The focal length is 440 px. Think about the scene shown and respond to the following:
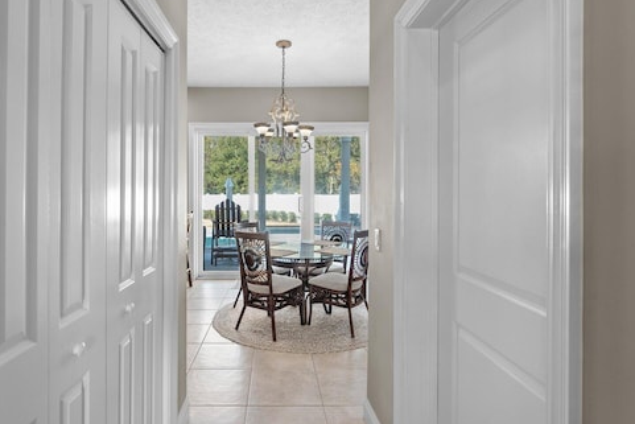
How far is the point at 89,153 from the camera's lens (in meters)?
1.27

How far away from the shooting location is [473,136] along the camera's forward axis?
163cm

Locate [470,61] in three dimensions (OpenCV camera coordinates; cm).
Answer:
(56, -55, 165)

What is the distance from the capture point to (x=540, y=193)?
1.24 meters

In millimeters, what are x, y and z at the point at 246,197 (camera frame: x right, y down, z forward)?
(-1113, -230, 6785)

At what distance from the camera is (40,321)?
1.01m

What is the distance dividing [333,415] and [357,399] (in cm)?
27

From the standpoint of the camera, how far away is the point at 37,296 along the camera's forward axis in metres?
1.00

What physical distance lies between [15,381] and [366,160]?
6.18m

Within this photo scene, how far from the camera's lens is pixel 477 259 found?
1.62m

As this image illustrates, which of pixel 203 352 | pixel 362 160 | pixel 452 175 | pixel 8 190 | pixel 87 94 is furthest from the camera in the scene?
pixel 362 160

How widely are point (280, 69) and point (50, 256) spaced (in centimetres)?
505

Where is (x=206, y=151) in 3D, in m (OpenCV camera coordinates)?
(-1.73, -0.94, 6.72)

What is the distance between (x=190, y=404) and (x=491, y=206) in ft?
7.22

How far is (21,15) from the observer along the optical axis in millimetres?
901

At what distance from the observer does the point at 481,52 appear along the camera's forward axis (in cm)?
156

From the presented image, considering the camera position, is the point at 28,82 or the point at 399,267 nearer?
the point at 28,82

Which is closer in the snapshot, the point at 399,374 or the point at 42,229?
the point at 42,229

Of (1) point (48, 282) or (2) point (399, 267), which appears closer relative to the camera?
(1) point (48, 282)

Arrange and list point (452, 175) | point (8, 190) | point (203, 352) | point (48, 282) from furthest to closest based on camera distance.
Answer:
point (203, 352), point (452, 175), point (48, 282), point (8, 190)

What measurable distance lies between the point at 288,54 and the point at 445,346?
162 inches

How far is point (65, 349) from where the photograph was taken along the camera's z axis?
115 cm

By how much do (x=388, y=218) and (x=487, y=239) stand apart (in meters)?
0.65
